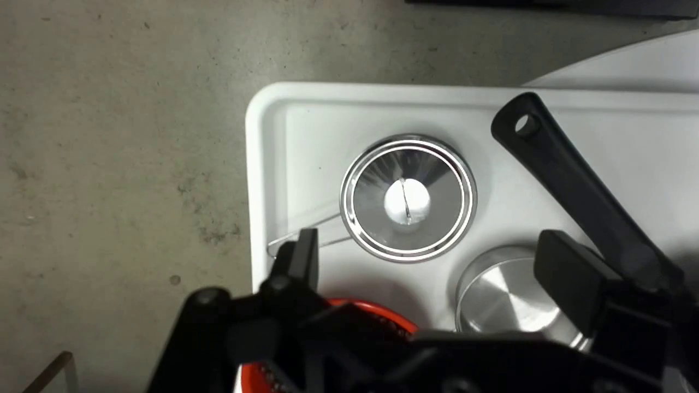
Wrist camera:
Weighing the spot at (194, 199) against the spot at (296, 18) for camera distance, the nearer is the spot at (296, 18).
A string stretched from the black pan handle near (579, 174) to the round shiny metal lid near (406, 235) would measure 123 mm.
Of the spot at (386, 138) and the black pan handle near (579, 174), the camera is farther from the spot at (386, 138).
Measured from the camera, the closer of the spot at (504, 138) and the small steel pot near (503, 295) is the spot at (504, 138).
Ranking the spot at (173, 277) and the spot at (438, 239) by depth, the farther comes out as the spot at (173, 277).
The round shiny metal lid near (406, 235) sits 304 mm from the camera.
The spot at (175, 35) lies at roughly 1058 mm from the camera.
